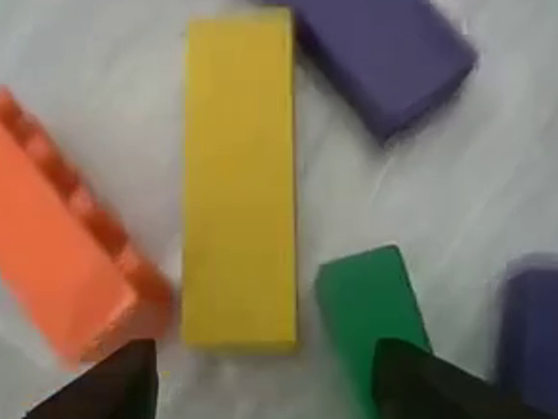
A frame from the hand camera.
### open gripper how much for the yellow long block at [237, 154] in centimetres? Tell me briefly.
About 2.4 cm, judging by the image.

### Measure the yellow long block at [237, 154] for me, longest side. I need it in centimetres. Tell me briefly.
Approximately 7.4 cm.

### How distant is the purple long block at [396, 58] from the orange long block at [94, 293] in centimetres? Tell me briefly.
Estimated: 8.2 cm.

